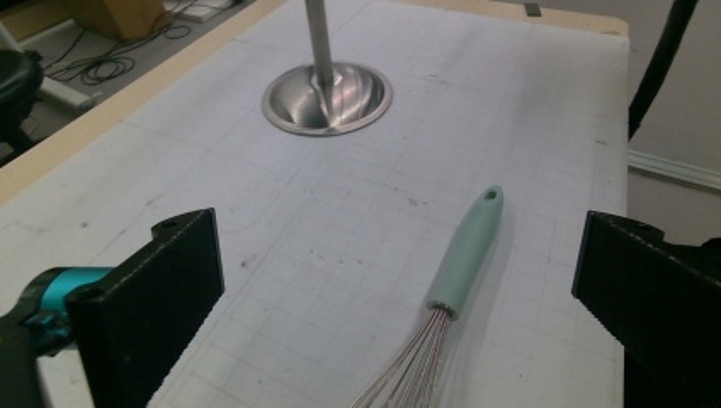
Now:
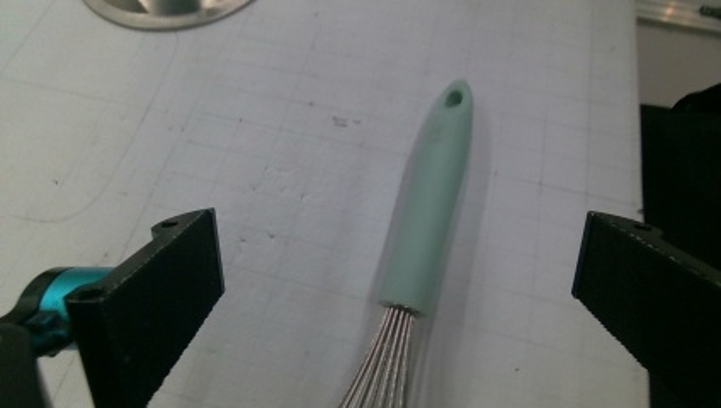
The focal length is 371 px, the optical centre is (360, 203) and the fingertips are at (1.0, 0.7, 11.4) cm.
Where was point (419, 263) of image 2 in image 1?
[457, 282]
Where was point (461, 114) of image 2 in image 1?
[495, 204]
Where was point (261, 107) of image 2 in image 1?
[363, 186]
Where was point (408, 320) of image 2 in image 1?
[445, 319]
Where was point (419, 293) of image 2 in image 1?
[456, 299]
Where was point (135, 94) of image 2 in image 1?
[286, 168]
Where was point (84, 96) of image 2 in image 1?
[256, 165]
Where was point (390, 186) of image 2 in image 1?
[442, 244]
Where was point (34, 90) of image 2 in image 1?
[228, 159]
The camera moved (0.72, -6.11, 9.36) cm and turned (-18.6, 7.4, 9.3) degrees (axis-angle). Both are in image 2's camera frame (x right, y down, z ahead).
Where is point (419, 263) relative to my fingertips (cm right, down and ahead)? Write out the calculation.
Same point in image 1: (457, 282)
Lens distortion: small
Without the rotation = (457, 282) rotated by (18.6, -7.4, -9.3) degrees = (408, 148)
Shift in y = 148 - 263 = -115 px
Pixels from centre = 148 - 203 = -55 px
Depth = (focal length × move down - pixels from centre × move ahead) / shift = (371 × (-6.11) - (-55) × 9.36) / (-115) = (-2266.81 - (-514.8)) / (-115) = -1752.01 / (-115) = 15.2 cm
Right of the camera = (x - centre x) × depth / focal length = (419 - 360) × 15.2 / 371 = 2.4 cm
Down from the camera = (y - centre y) × depth / focal length = (263 - 203) × 15.2 / 371 = 2.5 cm
From the fingertips = (right, down, depth) - fingertips = (2.4, 2.5, 15.2) - (1.0, 0.7, 11.4) = (1.4, 1.8, 3.8) cm
Between the fingers? no
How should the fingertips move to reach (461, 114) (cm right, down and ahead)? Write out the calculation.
Same point in image 1: (495, 204)
Lens distortion: small
Without the rotation = (495, 204) rotated by (18.6, -7.4, -9.3) degrees = (438, 63)
Shift in y = 63 - 114 = -51 px
Pixels from centre = 63 - 203 = -140 px
Depth = (focal length × move down - pixels from centre × move ahead) / shift = (371 × (-6.11) - (-140) × 9.36) / (-51) = (-2266.81 - (-1310.4)) / (-51) = -956.41 / (-51) = 18.8 cm
Right of the camera = (x - centre x) × depth / focal length = (461 - 360) × 18.8 / 371 = 5.1 cm
Down from the camera = (y - centre y) × depth / focal length = (114 - 203) × 18.8 / 371 = -4.5 cm
From the fingertips = (right, down, depth) - fingertips = (5.1, -4.5, 18.8) - (1.0, 0.7, 11.4) = (4.1, -5.2, 7.4) cm
Between the fingers? no
